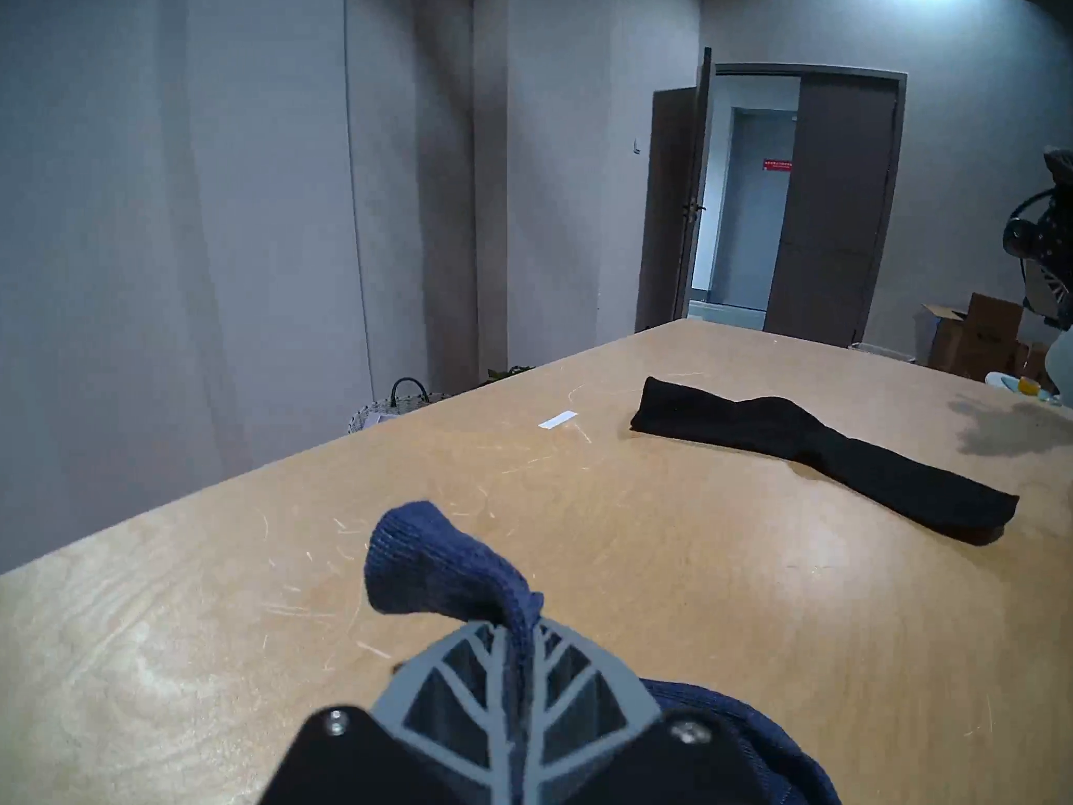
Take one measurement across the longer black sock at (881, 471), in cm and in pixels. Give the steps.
Actual size: about 26.7 cm
Edges: (643, 392), (1012, 515)
Size in pixels = sqrt((1012 - 643)^2 + (515 - 392)^2) = 389 px
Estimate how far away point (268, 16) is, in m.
1.09
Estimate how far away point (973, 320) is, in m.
2.49
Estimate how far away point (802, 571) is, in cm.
24.6
